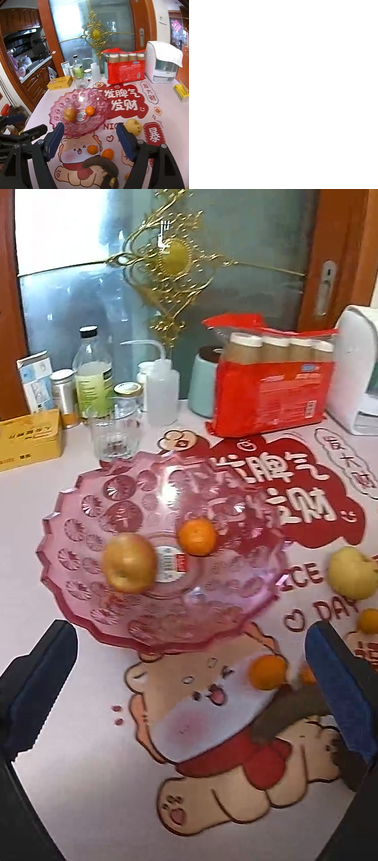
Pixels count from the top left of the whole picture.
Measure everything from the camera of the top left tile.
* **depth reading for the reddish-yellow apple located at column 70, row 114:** 375 millimeters
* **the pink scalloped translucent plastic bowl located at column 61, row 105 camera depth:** 434 millimeters
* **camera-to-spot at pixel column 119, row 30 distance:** 519 millimeters
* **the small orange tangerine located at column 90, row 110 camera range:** 394 millimeters
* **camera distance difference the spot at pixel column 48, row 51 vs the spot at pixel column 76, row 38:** 1254 millimeters
